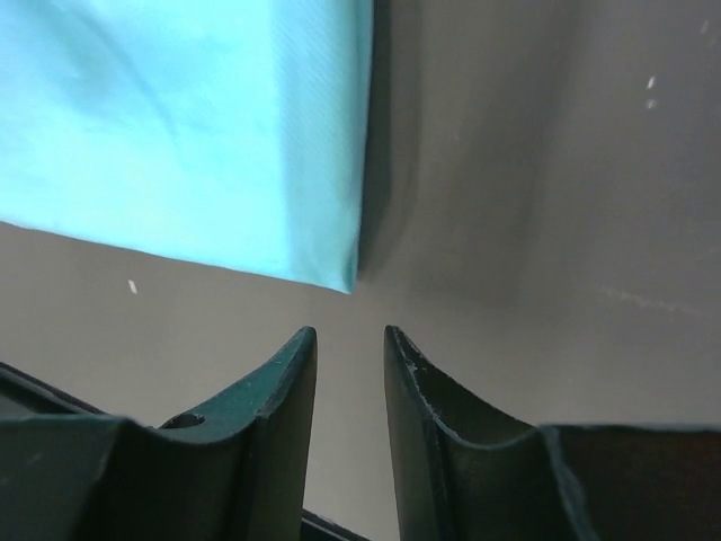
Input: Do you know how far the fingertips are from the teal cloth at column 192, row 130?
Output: Close to 9.4 cm.
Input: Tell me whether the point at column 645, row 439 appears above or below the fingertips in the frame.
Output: The point at column 645, row 439 appears below the fingertips in the frame.
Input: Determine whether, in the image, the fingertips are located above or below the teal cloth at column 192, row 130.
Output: In the image, the fingertips are below the teal cloth at column 192, row 130.
